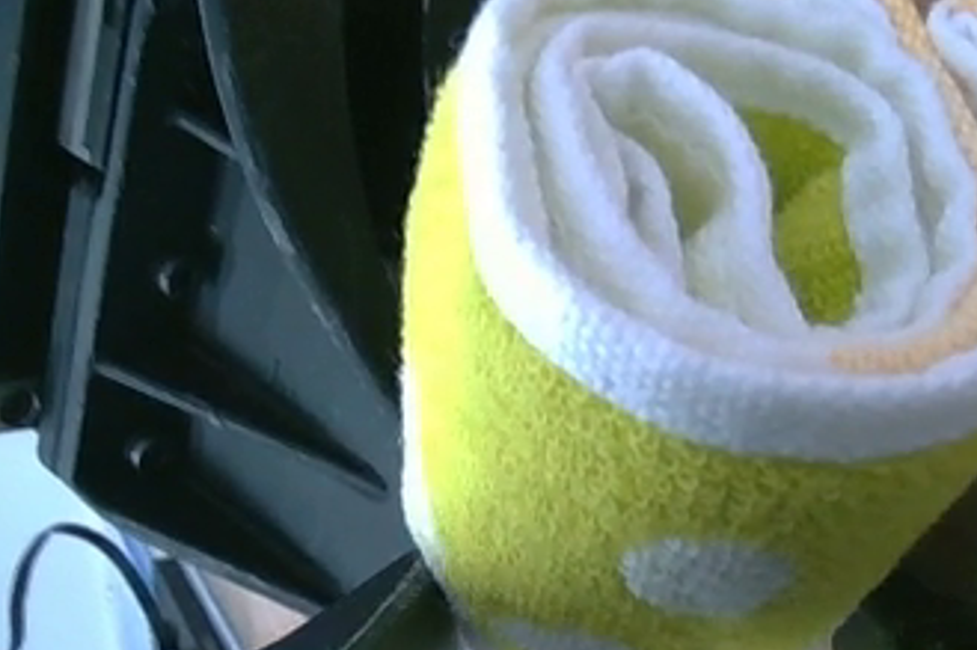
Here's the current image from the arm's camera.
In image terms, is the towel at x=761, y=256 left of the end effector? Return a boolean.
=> false
